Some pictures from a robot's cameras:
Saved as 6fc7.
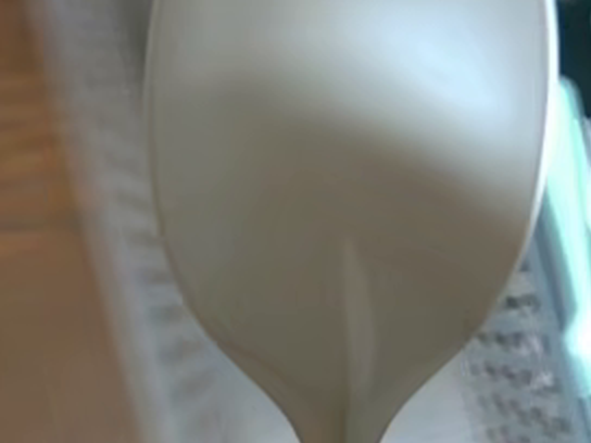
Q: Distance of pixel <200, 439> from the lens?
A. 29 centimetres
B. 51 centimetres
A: A. 29 centimetres
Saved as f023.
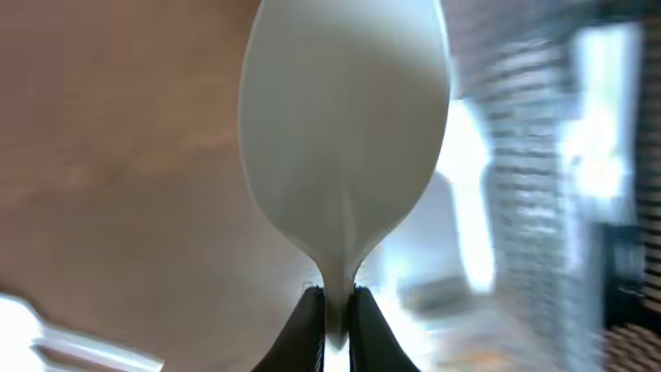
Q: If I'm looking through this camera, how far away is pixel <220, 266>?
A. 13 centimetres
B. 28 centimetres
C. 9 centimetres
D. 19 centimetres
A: B. 28 centimetres
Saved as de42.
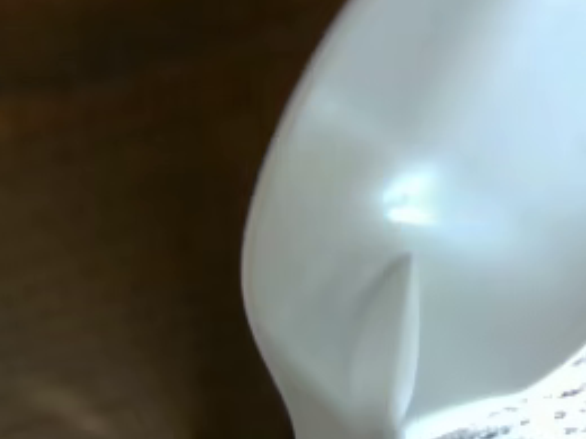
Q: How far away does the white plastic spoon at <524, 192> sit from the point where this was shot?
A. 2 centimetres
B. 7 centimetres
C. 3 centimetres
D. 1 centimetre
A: B. 7 centimetres
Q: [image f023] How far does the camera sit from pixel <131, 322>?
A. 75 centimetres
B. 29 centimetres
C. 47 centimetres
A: B. 29 centimetres
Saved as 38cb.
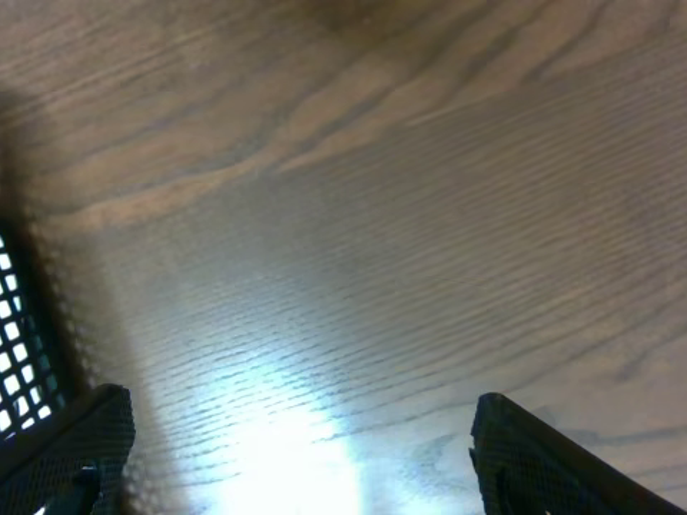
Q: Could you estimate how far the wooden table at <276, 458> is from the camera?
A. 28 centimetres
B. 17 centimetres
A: A. 28 centimetres
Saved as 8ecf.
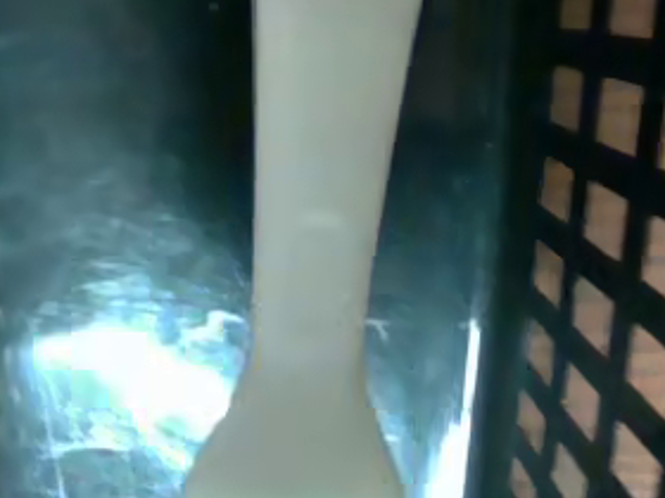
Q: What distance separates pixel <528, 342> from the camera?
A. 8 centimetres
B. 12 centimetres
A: B. 12 centimetres
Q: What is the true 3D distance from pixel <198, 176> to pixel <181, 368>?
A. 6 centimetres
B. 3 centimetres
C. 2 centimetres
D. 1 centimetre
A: B. 3 centimetres
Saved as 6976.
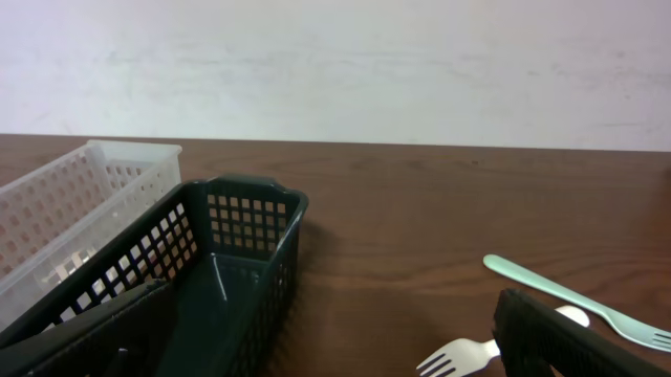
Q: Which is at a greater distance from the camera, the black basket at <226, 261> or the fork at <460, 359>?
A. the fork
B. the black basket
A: B. the black basket
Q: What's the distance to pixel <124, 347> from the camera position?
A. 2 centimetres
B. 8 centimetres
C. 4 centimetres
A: B. 8 centimetres
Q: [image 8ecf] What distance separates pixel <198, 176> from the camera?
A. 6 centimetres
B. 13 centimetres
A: B. 13 centimetres
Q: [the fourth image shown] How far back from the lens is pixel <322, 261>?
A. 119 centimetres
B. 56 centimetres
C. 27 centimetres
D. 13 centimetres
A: C. 27 centimetres
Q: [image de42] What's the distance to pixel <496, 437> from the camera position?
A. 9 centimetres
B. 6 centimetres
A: A. 9 centimetres
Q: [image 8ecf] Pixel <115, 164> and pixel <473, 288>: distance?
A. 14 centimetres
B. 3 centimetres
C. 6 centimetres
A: C. 6 centimetres
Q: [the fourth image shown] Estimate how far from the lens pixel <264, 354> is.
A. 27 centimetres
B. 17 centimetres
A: A. 27 centimetres
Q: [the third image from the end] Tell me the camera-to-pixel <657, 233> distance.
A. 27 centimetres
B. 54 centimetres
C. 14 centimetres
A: A. 27 centimetres
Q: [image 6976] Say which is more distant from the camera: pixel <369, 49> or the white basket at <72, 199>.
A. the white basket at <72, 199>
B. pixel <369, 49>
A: B. pixel <369, 49>
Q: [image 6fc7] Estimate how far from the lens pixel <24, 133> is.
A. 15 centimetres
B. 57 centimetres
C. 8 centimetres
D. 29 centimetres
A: D. 29 centimetres
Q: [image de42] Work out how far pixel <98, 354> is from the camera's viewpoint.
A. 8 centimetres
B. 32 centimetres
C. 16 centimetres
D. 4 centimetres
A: A. 8 centimetres
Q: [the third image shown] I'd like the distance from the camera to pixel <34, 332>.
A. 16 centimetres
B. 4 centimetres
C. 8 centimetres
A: C. 8 centimetres
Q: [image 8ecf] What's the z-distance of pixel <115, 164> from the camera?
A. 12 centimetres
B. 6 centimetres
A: A. 12 centimetres
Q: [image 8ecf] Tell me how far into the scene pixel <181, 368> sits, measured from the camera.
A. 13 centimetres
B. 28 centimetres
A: A. 13 centimetres
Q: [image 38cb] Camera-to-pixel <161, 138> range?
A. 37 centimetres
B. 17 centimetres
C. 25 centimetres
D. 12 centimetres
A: C. 25 centimetres
